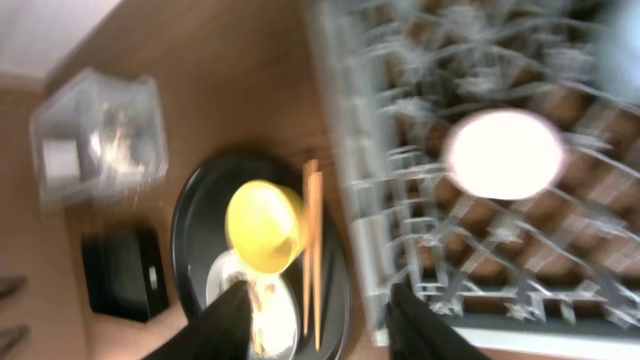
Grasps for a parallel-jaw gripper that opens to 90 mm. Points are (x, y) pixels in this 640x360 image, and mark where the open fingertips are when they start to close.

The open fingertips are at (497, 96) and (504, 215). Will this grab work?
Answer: Yes

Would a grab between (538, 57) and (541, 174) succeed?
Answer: No

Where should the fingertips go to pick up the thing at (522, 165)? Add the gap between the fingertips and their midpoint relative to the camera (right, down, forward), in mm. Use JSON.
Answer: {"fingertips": [[495, 210], [515, 99]], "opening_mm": 80, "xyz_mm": [135, -16, 231]}

